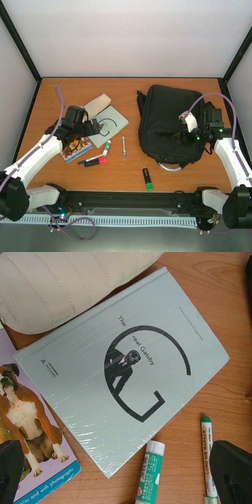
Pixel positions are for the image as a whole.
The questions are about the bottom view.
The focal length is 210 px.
Counting only the direction the gripper points, the pale book located at (x=127, y=373) is ahead of the jaw tips by 132 mm.
I need to move sideways to line up with the pale book located at (x=127, y=373), and the move is 12 mm to the right.
